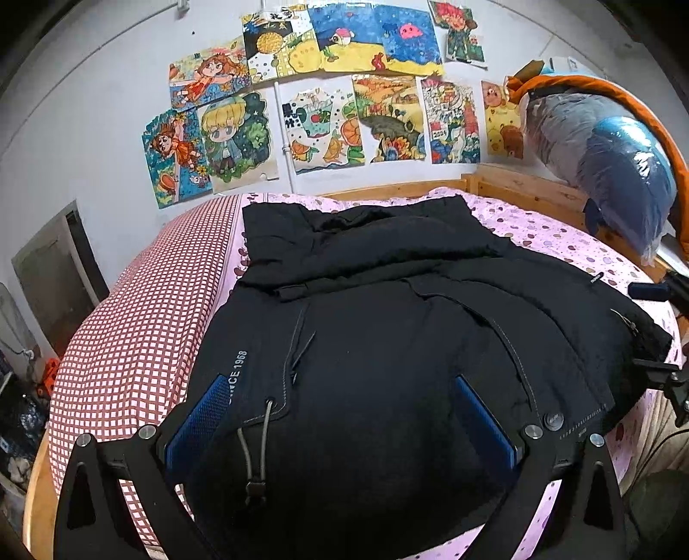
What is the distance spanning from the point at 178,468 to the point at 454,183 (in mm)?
1132

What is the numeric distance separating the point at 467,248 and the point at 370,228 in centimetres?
15.8

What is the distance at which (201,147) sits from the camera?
75.2 centimetres

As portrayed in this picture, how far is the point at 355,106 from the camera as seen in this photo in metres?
0.780

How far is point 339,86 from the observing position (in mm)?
730

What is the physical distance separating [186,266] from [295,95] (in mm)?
764

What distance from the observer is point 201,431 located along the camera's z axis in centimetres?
8.2

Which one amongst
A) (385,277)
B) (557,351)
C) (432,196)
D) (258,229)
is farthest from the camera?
(432,196)

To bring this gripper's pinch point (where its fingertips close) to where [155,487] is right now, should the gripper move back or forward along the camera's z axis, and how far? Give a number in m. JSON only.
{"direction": "back", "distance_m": 0.088}

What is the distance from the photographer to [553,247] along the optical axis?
1.292 feet

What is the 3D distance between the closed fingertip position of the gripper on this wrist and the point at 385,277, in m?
0.239

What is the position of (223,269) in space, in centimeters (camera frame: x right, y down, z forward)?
(-18.8, -4.8, 39.7)

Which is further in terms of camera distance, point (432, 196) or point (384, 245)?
point (432, 196)

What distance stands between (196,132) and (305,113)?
401 mm

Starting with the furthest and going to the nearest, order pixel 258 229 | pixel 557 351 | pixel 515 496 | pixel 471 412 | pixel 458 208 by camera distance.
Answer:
pixel 458 208, pixel 258 229, pixel 557 351, pixel 471 412, pixel 515 496

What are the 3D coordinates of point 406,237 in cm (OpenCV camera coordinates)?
(9.9, -9.2, 38.4)

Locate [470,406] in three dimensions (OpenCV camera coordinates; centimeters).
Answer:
(5.2, 4.3, 9.1)

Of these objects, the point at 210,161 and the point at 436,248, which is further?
the point at 210,161

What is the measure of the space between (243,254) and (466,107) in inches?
42.43

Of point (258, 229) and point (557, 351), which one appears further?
point (258, 229)

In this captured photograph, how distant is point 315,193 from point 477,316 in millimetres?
877

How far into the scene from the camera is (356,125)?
0.821 m

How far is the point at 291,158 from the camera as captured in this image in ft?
2.781

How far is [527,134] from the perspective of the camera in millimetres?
559

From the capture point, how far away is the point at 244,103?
2.309 feet

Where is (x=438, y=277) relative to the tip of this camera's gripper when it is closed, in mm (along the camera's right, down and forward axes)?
(123, -62, 187)

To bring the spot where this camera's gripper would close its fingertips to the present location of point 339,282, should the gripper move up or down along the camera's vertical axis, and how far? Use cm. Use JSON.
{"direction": "up", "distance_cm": 5.6}
